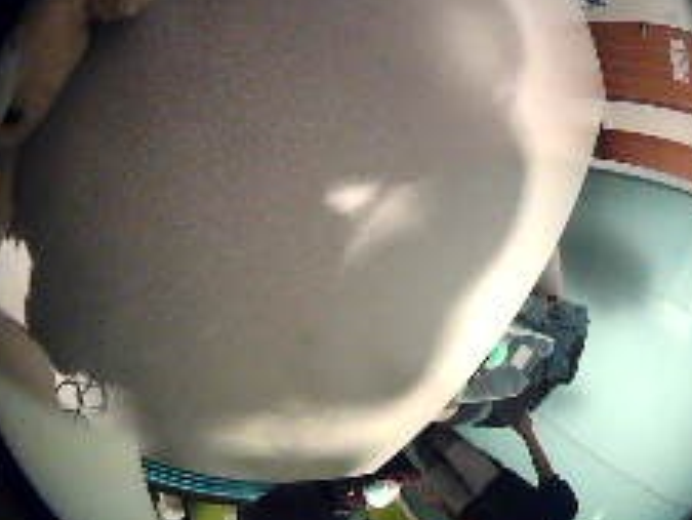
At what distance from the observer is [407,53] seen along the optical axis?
81mm

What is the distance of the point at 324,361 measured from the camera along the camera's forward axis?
5.12 inches

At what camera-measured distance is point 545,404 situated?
103.2cm

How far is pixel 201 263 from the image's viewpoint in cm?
8.5

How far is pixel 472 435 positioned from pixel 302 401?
6.652 ft

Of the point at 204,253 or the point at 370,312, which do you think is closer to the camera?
the point at 204,253

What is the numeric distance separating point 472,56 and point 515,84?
5.4cm

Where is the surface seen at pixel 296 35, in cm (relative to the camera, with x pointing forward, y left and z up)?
(6.4, 2.2, 8.5)

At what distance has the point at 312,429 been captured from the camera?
5.98 inches

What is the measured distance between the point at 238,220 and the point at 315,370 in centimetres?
9.4

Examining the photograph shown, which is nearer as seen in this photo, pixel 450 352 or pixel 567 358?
pixel 450 352

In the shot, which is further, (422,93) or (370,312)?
(370,312)

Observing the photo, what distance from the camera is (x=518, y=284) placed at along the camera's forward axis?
0.208m

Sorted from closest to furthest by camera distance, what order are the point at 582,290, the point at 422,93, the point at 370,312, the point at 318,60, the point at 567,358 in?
the point at 318,60 < the point at 422,93 < the point at 370,312 < the point at 567,358 < the point at 582,290

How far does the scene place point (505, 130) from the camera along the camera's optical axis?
0.403ft

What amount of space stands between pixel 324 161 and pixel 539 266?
0.283 m

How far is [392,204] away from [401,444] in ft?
0.954

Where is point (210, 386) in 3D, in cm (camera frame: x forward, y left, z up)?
(10.6, 7.3, -6.7)

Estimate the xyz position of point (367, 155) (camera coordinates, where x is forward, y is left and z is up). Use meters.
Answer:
(0.095, -0.009, 0.046)

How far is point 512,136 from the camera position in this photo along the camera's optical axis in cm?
12.8

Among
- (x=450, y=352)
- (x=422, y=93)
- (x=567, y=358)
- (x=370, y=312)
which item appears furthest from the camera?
(x=567, y=358)

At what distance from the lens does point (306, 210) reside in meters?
0.095

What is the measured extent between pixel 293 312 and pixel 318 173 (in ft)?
0.212
